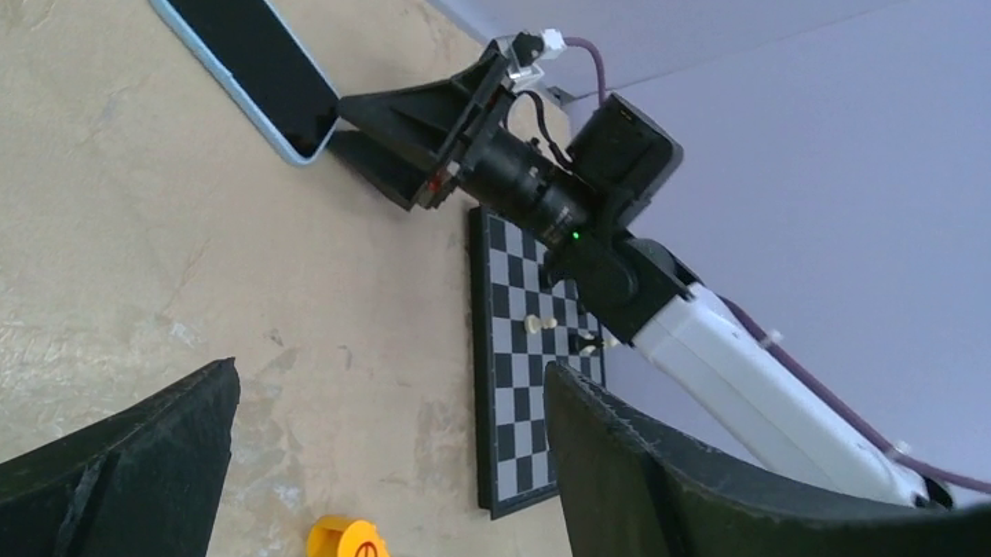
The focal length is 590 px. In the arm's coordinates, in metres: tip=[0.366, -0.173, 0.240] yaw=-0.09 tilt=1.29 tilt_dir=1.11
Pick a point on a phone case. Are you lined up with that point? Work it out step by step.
Phone case: pixel (163, 7)
Going straight down, the gripper lands at: (31, 403)
Gap right in the image ~ 0.028 m
Gap up in the image ~ 0.237 m
Image right, in the arm's axes = (cos(yaw), sin(yaw)) = (cos(-0.09), sin(-0.09)) = (0.996, -0.090)
Image up, in the arm's axes = (-sin(yaw), cos(yaw)) = (0.090, 0.996)
Move = gap right * image right + gap up * image up = 0.028 * (0.996, -0.090) + 0.237 * (0.090, 0.996) = (0.049, 0.234) m
Goal = tip + move = (0.366, -0.173) + (0.049, 0.234) = (0.415, 0.061) m
Length of the move = sqrt(0.049**2 + 0.234**2) = 0.239 m
Lined up (within 0.02 m)? 0.239 >= 0.02, so no
